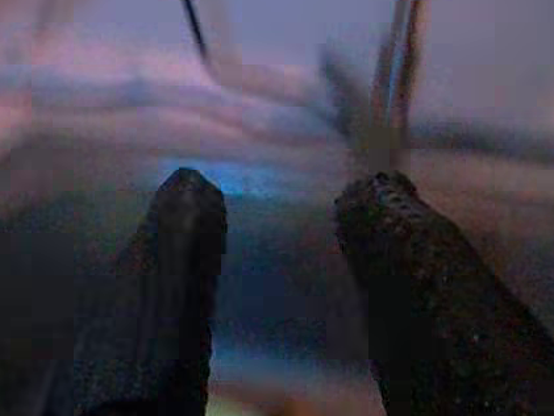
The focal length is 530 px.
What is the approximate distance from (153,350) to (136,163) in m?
0.31

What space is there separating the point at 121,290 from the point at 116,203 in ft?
0.99

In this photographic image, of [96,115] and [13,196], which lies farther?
[96,115]

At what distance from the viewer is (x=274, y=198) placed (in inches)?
13.97

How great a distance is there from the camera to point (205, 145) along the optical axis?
1.254 feet

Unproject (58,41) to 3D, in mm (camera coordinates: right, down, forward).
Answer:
(-186, -142, 424)

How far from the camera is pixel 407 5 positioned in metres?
0.33

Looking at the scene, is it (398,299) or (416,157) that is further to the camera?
(416,157)

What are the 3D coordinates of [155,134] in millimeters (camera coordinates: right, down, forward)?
(-92, -56, 390)

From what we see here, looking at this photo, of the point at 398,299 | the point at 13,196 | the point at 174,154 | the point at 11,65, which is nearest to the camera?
the point at 398,299

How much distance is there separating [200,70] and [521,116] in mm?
250

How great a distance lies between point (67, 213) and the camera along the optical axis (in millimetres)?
339

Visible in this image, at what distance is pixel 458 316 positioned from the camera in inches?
2.60

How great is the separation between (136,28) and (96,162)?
12.9 centimetres

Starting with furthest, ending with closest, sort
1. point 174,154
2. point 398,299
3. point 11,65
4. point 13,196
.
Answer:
point 11,65 → point 174,154 → point 13,196 → point 398,299

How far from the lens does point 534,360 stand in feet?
0.20

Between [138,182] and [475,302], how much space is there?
0.31 metres

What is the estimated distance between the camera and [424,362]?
0.07 meters

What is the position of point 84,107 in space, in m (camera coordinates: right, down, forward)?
(-0.161, -0.084, 0.424)

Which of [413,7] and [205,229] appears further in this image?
[413,7]

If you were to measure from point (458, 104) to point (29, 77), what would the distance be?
1.161 feet

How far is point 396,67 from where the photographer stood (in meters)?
0.35

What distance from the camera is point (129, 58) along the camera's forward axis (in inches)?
16.65
